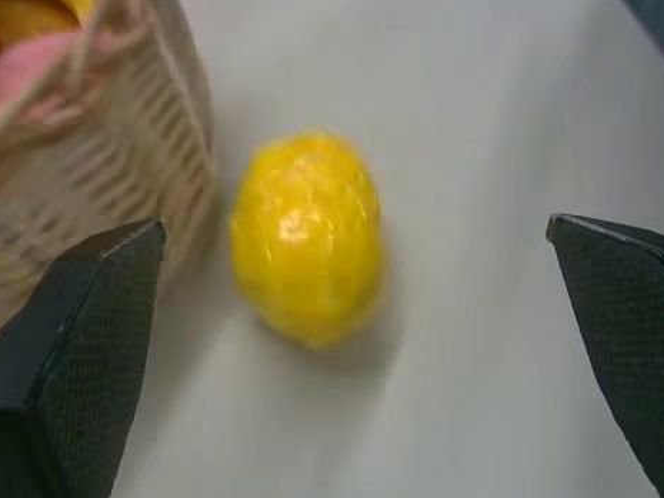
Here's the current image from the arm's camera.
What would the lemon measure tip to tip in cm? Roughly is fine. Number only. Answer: 7
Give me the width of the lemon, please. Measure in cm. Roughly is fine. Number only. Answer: 5
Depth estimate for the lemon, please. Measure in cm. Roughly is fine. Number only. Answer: 17
